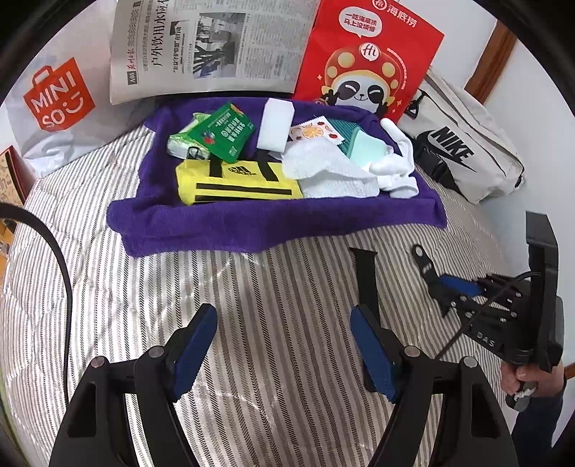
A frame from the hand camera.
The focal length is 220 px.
> Does the point at (x=223, y=223) fall at a range of less than 4.5 inches from the camera? True or false?
False.
> the depth at the point at (x=185, y=409)? Answer in a sentence.
From the viewpoint of this photo, the point at (x=185, y=409) is 4.5 inches away.
> Guess how far the point at (x=244, y=186) is from the lens. Answer in a sentence.
The point at (x=244, y=186) lies at roughly 6.5 inches from the camera.
> Distance of the point at (x=363, y=130) from the lens? Answer in a sentence.
From the look of it, the point at (x=363, y=130) is 12.4 inches from the camera.
> Is it the point at (x=359, y=235) or the point at (x=169, y=275) that's farther from the camera? Answer in a sentence.
Of the point at (x=359, y=235) and the point at (x=169, y=275), the one farther from the camera is the point at (x=359, y=235).
> What's the depth to the point at (x=98, y=301)? Answer in a sentence.
The depth at the point at (x=98, y=301) is 5.2 inches.
> What's the 3D distance the point at (x=244, y=186) to the point at (x=98, y=301)? Answer in a sentence.
The point at (x=98, y=301) lies at a distance from the point at (x=244, y=186) of about 6.3 inches.
